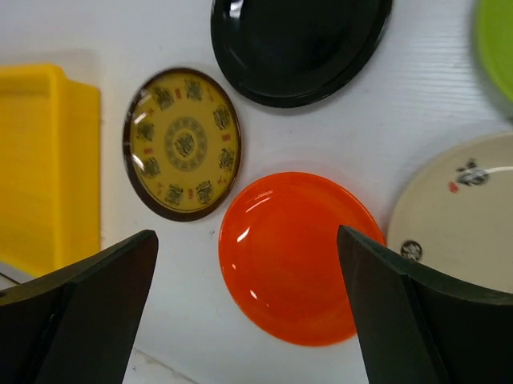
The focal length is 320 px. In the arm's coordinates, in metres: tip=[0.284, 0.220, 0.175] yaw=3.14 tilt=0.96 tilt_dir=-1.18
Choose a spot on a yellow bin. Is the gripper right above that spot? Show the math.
Yellow bin: pixel (33, 164)
Going straight down, the gripper lands at: (326, 215)
Error right in the image ≈ -0.429 m
Error up in the image ≈ 0.063 m
Image right, in the arm's axes = (cos(yaw), sin(yaw)) = (cos(3.14), sin(3.14)) = (-1.000, 0.002)
Image up, in the arm's axes = (-sin(yaw), cos(yaw)) = (-0.002, -1.000)
Move = error right × image right + error up × image up = -0.429 × (-1.000, 0.002) + 0.063 × (-0.002, -1.000) = (0.429, -0.064) m
New position = tip + move = (0.284, 0.220) + (0.429, -0.064) = (0.713, 0.156) m
Distance to move = √(0.429² + (-0.064)²) = 0.434 m
Lined up (within 0.02 m)? 0.434 ≥ 0.02, so no
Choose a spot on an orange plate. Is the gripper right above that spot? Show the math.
Orange plate: pixel (278, 256)
Going straight down, the gripper lands at: (326, 215)
Error right in the image ≈ -0.045 m
Error up in the image ≈ -0.038 m
Image right, in the arm's axes = (cos(yaw), sin(yaw)) = (cos(3.14), sin(3.14)) = (-1.000, 0.002)
Image up, in the arm's axes = (-sin(yaw), cos(yaw)) = (-0.002, -1.000)
Move = error right × image right + error up × image up = -0.045 × (-1.000, 0.002) + (-0.038) × (-0.002, -1.000) = (0.045, 0.038) m
New position = tip + move = (0.284, 0.220) + (0.045, 0.038) = (0.329, 0.258) m
Distance to move = √(0.045² + 0.038²) = 0.059 m
Lined up (within 0.02 m)? 0.059 ≥ 0.02, so no
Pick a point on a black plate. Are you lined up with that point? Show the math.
Black plate: pixel (287, 54)
Going straight down, the gripper lands at: (326, 215)
Error right in the image ≈ -0.027 m
Error up in the image ≈ 0.134 m
Image right, in the arm's axes = (cos(yaw), sin(yaw)) = (cos(3.14), sin(3.14)) = (-1.000, 0.002)
Image up, in the arm's axes = (-sin(yaw), cos(yaw)) = (-0.002, -1.000)
Move = error right × image right + error up × image up = -0.027 × (-1.000, 0.002) + 0.134 × (-0.002, -1.000) = (0.027, -0.134) m
New position = tip + move = (0.284, 0.220) + (0.027, -0.134) = (0.311, 0.086) m
Distance to move = √(0.027² + (-0.134)²) = 0.137 m
Lined up (within 0.02 m)? 0.137 ≥ 0.02, so no
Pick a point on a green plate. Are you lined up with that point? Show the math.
Green plate: pixel (501, 51)
Going straight down, the gripper lands at: (326, 215)
Error right in the image ≈ 0.115 m
Error up in the image ≈ 0.105 m
Image right, in the arm's axes = (cos(yaw), sin(yaw)) = (cos(3.14), sin(3.14)) = (-1.000, 0.002)
Image up, in the arm's axes = (-sin(yaw), cos(yaw)) = (-0.002, -1.000)
Move = error right × image right + error up × image up = 0.115 × (-1.000, 0.002) + 0.105 × (-0.002, -1.000) = (-0.115, -0.105) m
New position = tip + move = (0.284, 0.220) + (-0.115, -0.105) = (0.169, 0.115) m
Distance to move = √((-0.115)² + (-0.105)²) = 0.156 m
Lined up (within 0.02 m)? 0.156 ≥ 0.02, so no
